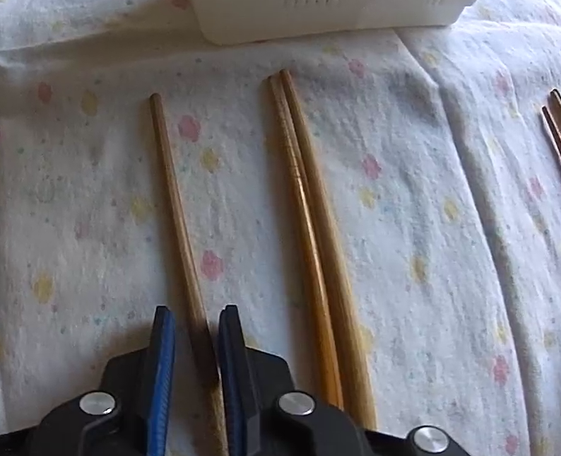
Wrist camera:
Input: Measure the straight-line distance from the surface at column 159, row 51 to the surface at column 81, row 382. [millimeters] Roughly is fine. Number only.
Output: 125
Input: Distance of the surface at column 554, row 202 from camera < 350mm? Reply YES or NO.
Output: YES
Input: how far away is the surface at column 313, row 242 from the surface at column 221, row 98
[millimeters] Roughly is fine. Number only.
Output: 63
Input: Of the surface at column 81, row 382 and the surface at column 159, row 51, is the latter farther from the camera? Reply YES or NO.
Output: YES
